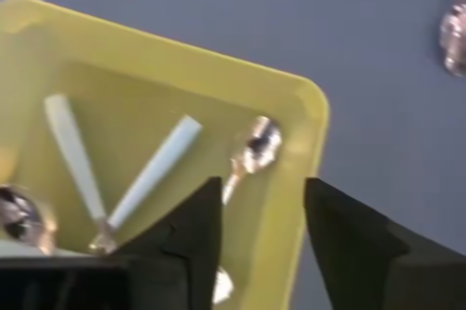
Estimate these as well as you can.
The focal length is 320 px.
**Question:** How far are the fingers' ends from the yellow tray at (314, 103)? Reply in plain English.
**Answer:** About 0.091 m.

